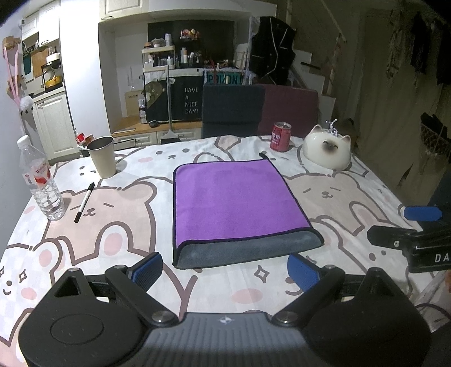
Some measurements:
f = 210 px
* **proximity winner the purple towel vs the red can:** the purple towel
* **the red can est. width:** 2.5in
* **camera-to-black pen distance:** 17.8in
